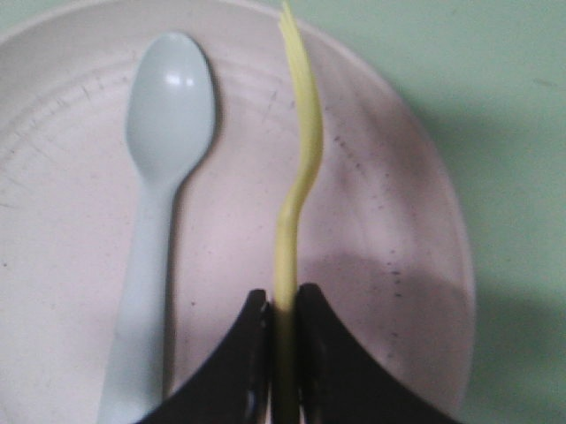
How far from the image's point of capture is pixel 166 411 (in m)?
0.064

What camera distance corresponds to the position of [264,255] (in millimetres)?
158

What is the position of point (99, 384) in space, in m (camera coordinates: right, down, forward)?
(-0.063, 0.064, 0.152)

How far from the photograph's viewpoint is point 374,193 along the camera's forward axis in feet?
0.516

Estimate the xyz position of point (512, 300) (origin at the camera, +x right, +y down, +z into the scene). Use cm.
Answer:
(8.3, 3.5, 15.7)

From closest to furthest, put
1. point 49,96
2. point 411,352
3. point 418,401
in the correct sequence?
point 418,401 → point 411,352 → point 49,96

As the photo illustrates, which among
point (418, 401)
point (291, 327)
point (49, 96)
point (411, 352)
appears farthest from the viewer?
point (49, 96)

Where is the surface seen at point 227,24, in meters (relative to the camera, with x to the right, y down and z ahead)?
(-0.019, -0.065, 0.161)

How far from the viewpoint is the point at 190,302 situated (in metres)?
0.156

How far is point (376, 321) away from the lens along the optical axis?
154 millimetres

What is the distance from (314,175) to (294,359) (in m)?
0.056

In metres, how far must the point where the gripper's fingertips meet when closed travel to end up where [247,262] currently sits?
0.045

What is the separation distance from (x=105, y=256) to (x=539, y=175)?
163 mm

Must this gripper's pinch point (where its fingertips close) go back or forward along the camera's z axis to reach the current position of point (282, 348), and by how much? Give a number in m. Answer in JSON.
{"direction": "back", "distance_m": 0.019}

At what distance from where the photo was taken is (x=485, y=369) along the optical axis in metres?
0.154

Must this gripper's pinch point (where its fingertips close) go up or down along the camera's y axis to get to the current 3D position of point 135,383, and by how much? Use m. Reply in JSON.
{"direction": "down", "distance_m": 0.029}

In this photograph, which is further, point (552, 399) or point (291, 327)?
point (552, 399)

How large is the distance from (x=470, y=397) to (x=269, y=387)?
113 millimetres

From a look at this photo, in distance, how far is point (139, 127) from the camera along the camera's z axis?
0.159 metres

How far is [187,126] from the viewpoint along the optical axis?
15.9cm

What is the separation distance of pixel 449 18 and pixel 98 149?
0.146 metres

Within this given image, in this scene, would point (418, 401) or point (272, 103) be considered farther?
point (272, 103)

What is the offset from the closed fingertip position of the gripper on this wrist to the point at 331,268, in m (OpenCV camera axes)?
(0.016, -0.007, 0.043)

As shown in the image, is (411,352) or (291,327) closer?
(291,327)

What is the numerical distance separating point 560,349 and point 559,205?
0.051m

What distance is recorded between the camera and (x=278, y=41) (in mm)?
158
